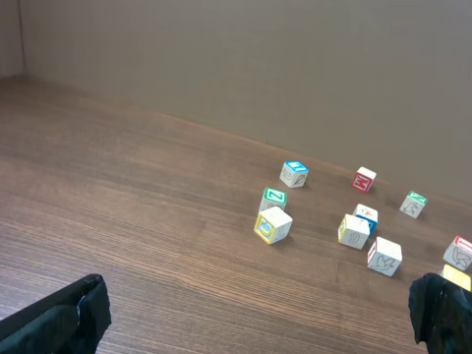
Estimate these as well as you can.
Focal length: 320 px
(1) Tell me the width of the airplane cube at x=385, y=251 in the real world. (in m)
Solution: Close to 0.036 m.
